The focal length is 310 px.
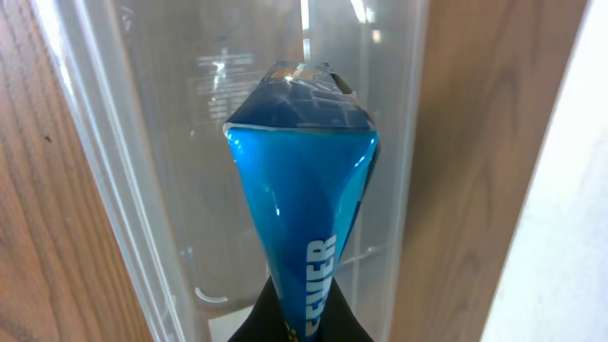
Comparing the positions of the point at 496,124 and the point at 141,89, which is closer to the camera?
the point at 141,89

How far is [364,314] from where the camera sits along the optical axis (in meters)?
0.363

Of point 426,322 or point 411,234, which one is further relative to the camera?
point 426,322

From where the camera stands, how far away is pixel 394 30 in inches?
9.82

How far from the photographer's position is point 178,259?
23.7 cm

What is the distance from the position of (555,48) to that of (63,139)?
472 millimetres

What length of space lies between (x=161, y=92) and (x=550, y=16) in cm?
39.1

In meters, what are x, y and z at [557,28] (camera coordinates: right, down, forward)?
(0.280, -0.154, 0.334)

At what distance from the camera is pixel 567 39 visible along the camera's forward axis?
0.341 meters

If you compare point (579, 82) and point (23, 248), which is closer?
point (23, 248)

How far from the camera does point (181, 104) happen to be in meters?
0.200

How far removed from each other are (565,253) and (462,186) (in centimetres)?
15.6

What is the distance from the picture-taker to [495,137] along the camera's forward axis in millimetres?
353

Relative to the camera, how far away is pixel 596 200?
0.335 meters

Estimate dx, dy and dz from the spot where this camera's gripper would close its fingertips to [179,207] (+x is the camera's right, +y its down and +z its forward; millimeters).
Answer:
(-88, -7, 128)

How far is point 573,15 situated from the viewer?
32.8cm

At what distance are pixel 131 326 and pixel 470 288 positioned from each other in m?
0.441

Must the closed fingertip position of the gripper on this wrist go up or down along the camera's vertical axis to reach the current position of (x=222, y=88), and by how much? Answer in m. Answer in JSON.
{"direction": "up", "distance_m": 0.089}

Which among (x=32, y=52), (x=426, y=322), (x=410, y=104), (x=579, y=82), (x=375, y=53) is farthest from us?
(x=426, y=322)

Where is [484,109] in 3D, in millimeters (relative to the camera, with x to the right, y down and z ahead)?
(196, -64, 328)

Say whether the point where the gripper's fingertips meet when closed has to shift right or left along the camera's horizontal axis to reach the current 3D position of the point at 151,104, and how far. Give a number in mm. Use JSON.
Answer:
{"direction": "left", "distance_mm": 94}

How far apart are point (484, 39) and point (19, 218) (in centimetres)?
39.4

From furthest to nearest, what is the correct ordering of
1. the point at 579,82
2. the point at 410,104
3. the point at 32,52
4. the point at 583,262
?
the point at 583,262 > the point at 579,82 > the point at 410,104 > the point at 32,52

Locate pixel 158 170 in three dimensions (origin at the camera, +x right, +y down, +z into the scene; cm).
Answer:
(-9.7, 0.1, 20.8)

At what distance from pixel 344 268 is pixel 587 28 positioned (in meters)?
0.354

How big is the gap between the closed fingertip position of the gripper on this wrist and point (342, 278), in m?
0.247

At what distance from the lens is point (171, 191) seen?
217mm
